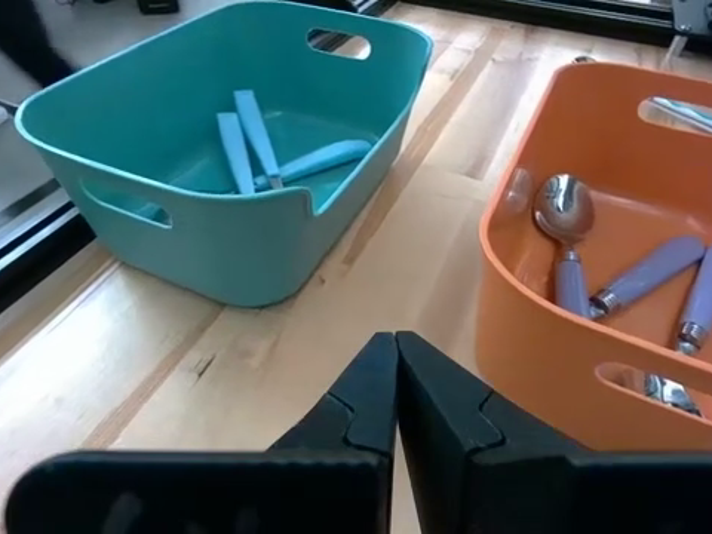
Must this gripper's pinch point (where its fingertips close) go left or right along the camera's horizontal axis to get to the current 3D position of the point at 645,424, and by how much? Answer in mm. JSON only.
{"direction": "right", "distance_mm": 84}

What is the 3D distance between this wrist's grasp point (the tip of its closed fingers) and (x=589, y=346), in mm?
67

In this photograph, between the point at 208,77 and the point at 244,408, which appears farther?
the point at 208,77

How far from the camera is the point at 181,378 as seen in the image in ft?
0.685

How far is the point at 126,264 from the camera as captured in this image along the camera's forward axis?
10.13 inches

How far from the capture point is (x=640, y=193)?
29.5 cm

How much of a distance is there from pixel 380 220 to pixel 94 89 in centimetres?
16.7

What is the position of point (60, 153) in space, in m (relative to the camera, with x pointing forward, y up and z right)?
(0.189, 0.045, -0.117)

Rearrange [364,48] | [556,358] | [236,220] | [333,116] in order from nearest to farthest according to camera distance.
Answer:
[556,358], [236,220], [333,116], [364,48]

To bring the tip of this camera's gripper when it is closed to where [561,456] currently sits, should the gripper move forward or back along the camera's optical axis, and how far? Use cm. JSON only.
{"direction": "back", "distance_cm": 6.9}

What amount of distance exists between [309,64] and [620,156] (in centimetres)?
21.3

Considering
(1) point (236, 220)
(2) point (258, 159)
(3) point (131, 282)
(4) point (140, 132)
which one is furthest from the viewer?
(2) point (258, 159)

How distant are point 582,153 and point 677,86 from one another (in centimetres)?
5.7

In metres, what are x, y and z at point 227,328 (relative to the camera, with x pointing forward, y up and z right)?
(0.229, -0.030, -0.061)

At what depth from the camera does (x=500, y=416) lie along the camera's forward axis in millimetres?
67

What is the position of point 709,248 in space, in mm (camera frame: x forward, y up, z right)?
(266, 10, 198)

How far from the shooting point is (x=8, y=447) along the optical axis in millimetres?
185

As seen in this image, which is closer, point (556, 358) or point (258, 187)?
point (556, 358)

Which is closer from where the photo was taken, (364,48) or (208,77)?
(208,77)

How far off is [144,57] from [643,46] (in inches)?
19.46

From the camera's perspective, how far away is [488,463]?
0.055m

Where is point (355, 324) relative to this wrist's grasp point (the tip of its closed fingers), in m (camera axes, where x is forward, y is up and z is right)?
(0.124, -0.008, -0.010)

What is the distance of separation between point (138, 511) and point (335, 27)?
1.098 ft

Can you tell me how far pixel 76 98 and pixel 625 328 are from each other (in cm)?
29.1

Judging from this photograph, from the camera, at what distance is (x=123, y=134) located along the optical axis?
0.265 meters

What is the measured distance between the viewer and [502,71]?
1.472ft

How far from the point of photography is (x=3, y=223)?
154.2 centimetres
